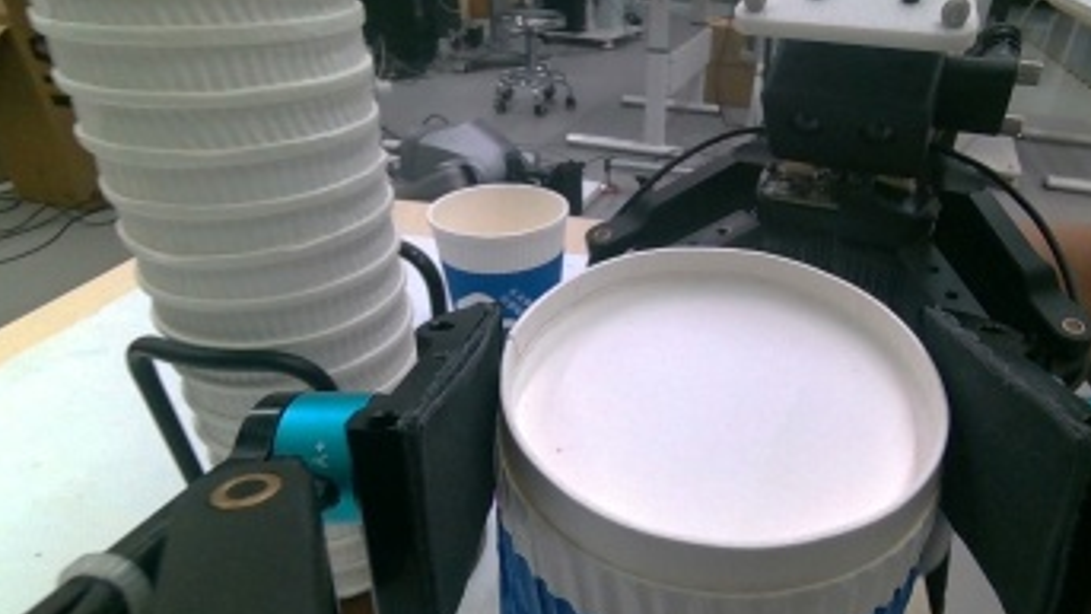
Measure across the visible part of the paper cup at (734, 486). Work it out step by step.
Actual span ≈ 5.2 cm
Endpoints: (500, 486), (936, 486)
Span in the image = 936 - 500 = 436 px
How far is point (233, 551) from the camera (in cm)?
5.8
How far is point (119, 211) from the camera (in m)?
0.191
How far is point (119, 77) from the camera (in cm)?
16.5
